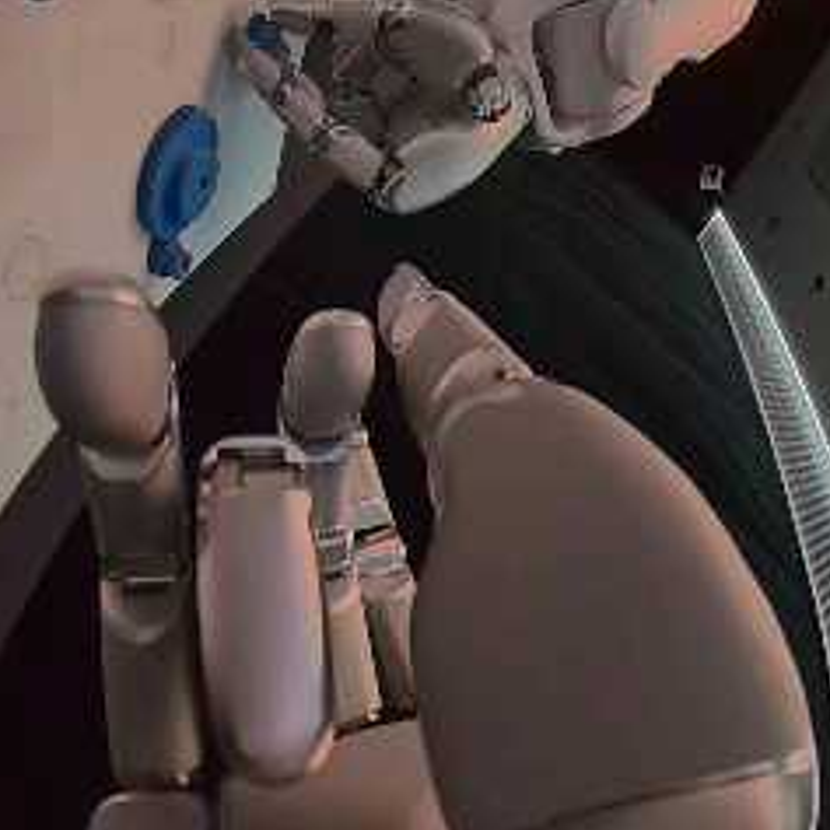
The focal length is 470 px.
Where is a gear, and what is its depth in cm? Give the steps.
Pixel: (176, 173)
Edges: (158, 239), (200, 113)
Apparent span = √((200 − 158)² + (239 − 113)²) = 133 px
Real span ≈ 5.9 cm
Distance = focal length × real span ÷ apparent span = 470 × 5.9 ÷ 133 = 20.8 cm
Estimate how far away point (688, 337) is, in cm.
191.2
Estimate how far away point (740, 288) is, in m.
2.500
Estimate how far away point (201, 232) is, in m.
0.283
